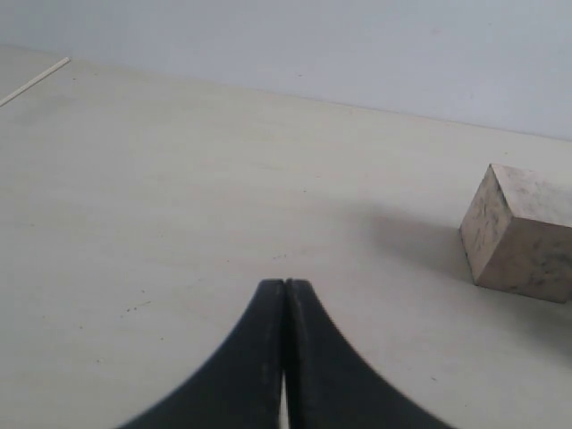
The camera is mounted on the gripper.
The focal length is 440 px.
lens-to-spot at (x=55, y=293) distance: 33 cm
lens-to-spot at (x=374, y=148) distance: 56 cm
lens-to-spot at (x=23, y=201) distance: 41 cm
lens-to-spot at (x=190, y=175) distance: 46 cm
lens-to-spot at (x=262, y=121) distance: 59 cm
lens-to-spot at (x=403, y=365) distance: 30 cm
Euclidean distance the spot at (x=403, y=365) to the spot at (x=262, y=121): 38 cm
